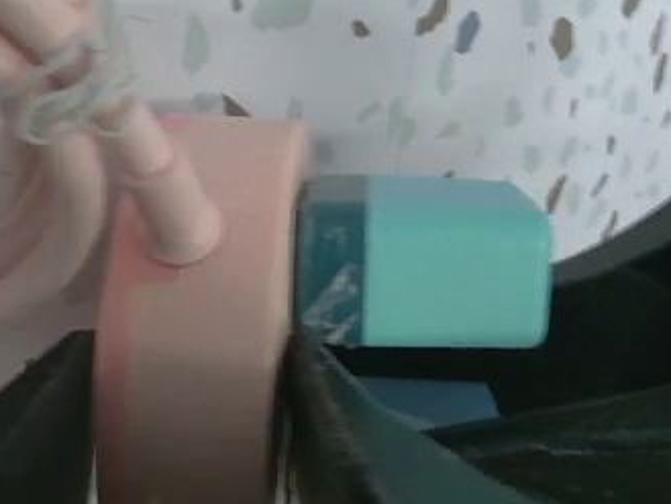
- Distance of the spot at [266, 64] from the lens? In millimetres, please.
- Its depth is about 210mm.
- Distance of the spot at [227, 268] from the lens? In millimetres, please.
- Its depth is about 123mm.
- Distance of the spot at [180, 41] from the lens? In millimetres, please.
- Its depth is about 186mm.
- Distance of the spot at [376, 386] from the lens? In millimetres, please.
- Its depth is about 182mm.
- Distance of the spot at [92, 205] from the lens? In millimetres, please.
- Its depth is about 107mm.
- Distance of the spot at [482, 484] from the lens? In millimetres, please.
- Its depth is about 83mm.
